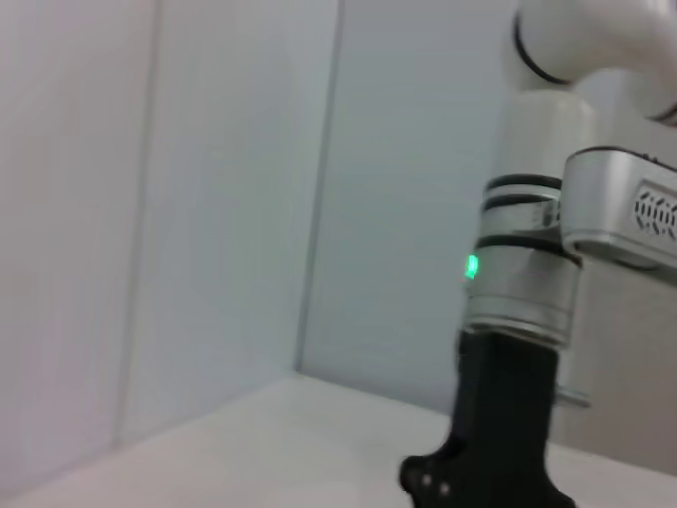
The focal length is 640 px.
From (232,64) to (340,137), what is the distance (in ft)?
0.909

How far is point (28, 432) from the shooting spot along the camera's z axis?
0.522 metres

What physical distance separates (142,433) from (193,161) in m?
0.281

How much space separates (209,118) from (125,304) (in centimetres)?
21.3

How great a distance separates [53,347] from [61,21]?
255mm

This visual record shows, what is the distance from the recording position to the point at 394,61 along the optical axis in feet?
3.018

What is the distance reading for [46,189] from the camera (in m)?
0.496

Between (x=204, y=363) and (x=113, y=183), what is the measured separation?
0.263 meters

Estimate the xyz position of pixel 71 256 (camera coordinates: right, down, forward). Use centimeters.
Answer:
(-21.2, 0.0, 53.0)

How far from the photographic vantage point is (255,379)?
862 millimetres

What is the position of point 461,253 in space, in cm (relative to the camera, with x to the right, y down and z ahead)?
(18.3, -0.5, 90.6)

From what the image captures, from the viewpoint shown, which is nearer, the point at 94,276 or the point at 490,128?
the point at 94,276

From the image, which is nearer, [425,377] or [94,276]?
[94,276]

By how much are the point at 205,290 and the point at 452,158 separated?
40.2 centimetres

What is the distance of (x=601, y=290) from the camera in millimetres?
871

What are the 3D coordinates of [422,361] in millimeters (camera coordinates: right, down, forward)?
(131, 150, 925)

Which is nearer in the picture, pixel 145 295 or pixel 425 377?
pixel 145 295

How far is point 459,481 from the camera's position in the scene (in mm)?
352

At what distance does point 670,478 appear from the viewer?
0.769 metres

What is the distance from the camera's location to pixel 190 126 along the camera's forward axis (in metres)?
0.647

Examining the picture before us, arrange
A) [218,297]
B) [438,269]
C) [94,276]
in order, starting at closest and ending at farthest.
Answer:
[94,276] → [218,297] → [438,269]

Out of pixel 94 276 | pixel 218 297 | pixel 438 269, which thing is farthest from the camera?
pixel 438 269

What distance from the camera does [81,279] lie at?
544 mm
